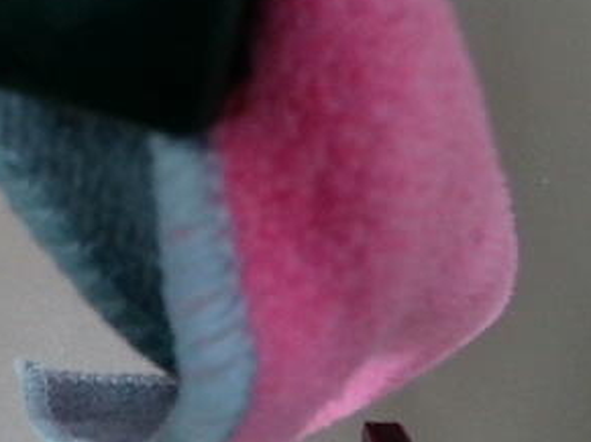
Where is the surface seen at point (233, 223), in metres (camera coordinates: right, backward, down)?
(-0.011, -0.135, 0.000)

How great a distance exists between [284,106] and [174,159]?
22 millimetres

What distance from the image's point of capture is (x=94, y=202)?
0.479 feet

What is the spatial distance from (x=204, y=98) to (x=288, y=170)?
1.8 centimetres

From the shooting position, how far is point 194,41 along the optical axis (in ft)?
0.385

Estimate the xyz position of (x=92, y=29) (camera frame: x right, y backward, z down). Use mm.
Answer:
(-31, -116, -29)

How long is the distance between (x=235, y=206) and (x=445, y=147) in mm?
36

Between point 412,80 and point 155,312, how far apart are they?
66mm

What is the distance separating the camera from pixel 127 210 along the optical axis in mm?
147

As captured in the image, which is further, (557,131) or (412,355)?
(557,131)

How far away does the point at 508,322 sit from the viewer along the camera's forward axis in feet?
1.361

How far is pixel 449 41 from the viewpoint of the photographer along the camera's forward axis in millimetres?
130

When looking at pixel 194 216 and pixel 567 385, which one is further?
pixel 567 385

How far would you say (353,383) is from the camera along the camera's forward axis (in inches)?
6.22

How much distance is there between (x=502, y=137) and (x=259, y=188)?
31.9cm

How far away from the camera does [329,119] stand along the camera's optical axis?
12.8 centimetres

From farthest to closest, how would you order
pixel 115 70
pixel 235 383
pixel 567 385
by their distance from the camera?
pixel 567 385, pixel 235 383, pixel 115 70

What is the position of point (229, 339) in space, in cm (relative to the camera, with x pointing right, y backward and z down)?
(-1.2, -13.9, 2.0)

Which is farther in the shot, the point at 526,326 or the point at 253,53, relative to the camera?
the point at 526,326

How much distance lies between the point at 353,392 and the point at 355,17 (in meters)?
0.077

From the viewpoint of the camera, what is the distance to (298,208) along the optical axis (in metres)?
0.134

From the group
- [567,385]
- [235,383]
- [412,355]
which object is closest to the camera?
[235,383]

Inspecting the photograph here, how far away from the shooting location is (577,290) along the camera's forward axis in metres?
0.419
